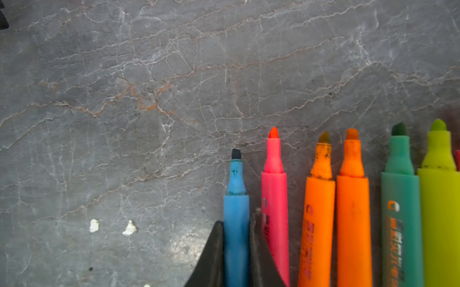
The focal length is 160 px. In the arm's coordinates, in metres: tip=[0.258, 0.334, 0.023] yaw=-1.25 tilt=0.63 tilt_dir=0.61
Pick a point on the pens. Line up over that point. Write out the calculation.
Pens: at (352, 211)
Spot straight below the gripper: (234, 230)
Offset right in the image ~ 0.064 m
Offset up in the image ~ 0.012 m
Image right, in the arm's axes = (cos(yaw), sin(yaw)) = (cos(-1.25), sin(-1.25)) = (0.315, -0.949)
Image up, in the arm's axes = (-sin(yaw), cos(yaw)) = (0.949, 0.315)
Move = offset right * image right + offset up * image up = 0.064 * (0.315, -0.949) + 0.012 * (0.949, 0.315) = (0.032, -0.057) m
Goal = tip + move = (0.258, 0.334) + (0.032, -0.057) = (0.290, 0.277) m
Distance to move = sqrt(0.032**2 + (-0.057)**2) = 0.065 m
Lined up already (within 0.02 m)? 0.065 >= 0.02, so no
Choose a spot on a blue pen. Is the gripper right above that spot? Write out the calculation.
Blue pen: at (236, 218)
Spot straight below the gripper: (234, 230)
Offset right in the image ~ 0.003 m
Offset up in the image ~ 0.009 m
Image right, in the arm's axes = (cos(yaw), sin(yaw)) = (cos(-1.25), sin(-1.25)) = (0.315, -0.949)
Image up, in the arm's axes = (-sin(yaw), cos(yaw)) = (0.949, 0.315)
Move = offset right * image right + offset up * image up = 0.003 * (0.315, -0.949) + 0.009 * (0.949, 0.315) = (0.009, 0.000) m
Goal = tip + move = (0.258, 0.334) + (0.009, 0.000) = (0.267, 0.334) m
Distance to move = sqrt(0.009**2 + 0.000**2) = 0.009 m
Lined up (within 0.02 m)? 0.009 < 0.02, so yes
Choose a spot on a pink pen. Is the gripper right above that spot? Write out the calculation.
Pink pen: at (273, 198)
Spot straight below the gripper: (234, 230)
Offset right in the image ~ 0.024 m
Offset up in the image ~ 0.017 m
Image right, in the arm's axes = (cos(yaw), sin(yaw)) = (cos(-1.25), sin(-1.25)) = (0.315, -0.949)
Image up, in the arm's axes = (-sin(yaw), cos(yaw)) = (0.949, 0.315)
Move = offset right * image right + offset up * image up = 0.024 * (0.315, -0.949) + 0.017 * (0.949, 0.315) = (0.024, -0.017) m
Goal = tip + move = (0.258, 0.334) + (0.024, -0.017) = (0.282, 0.317) m
Distance to move = sqrt(0.024**2 + (-0.017)**2) = 0.029 m
Lined up (within 0.02 m)? 0.029 >= 0.02, so no
